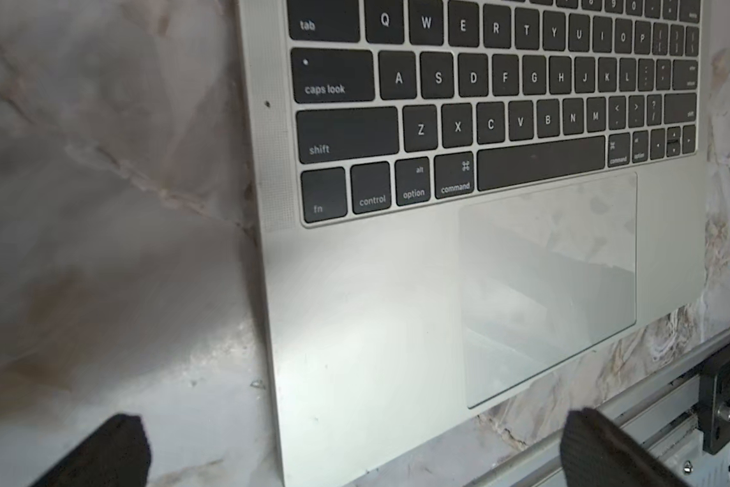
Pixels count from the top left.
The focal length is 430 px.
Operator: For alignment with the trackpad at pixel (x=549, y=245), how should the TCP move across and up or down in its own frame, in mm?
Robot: 96 millimetres right, 31 millimetres down.
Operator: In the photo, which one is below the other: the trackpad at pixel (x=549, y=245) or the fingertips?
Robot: The fingertips.
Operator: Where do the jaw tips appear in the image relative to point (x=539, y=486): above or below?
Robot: Above.
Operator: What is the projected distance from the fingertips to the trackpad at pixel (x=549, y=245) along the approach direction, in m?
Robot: Approx. 0.116 metres.
